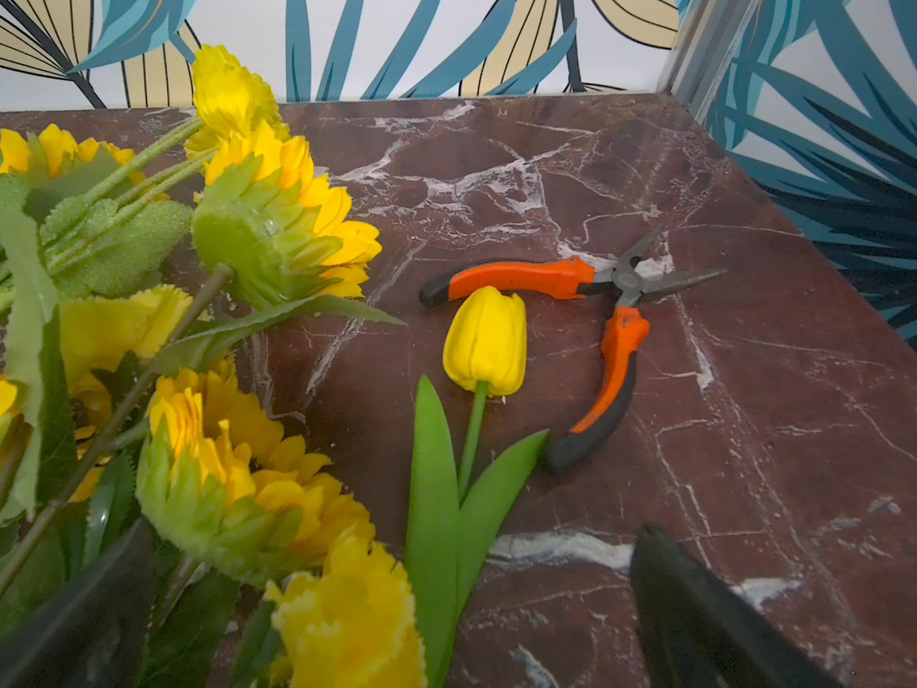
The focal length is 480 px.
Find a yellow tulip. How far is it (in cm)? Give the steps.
Position in the image: (489, 335)
Edges: (480, 381), (497, 290)
Apparent size = sqrt((497 - 480)^2 + (381 - 290)^2) = 93 px
Real size ≈ 4.0 cm
Depth = focal length * real size / apparent size = 480 * 4.0 / 93 = 20.6 cm
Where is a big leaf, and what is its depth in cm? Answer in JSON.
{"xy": [37, 374], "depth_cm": 13.9}
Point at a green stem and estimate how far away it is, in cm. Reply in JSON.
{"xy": [480, 392], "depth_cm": 20.3}
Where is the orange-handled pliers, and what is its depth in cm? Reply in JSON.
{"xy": [569, 279], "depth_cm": 24.9}
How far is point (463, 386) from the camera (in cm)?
21.2
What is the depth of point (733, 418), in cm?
21.7
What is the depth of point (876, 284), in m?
0.305
